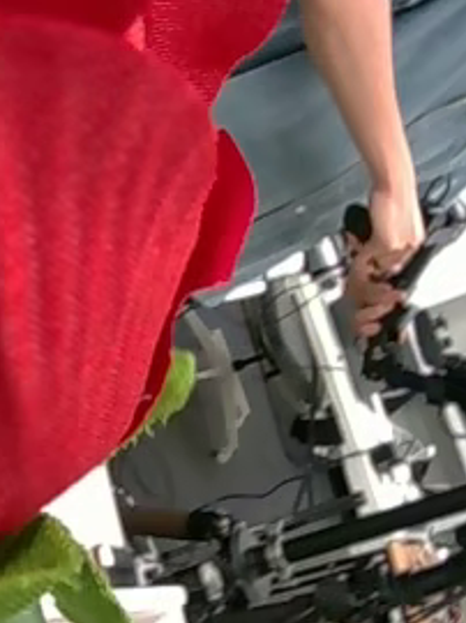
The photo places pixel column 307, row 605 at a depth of 3.3 ft.
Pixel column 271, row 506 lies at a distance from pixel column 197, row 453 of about 1.5 ft.
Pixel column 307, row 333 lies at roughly 10.6 ft from the camera.
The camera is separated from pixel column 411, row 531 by 3.4 ft.
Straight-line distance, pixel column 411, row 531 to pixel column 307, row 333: 7.1 ft.
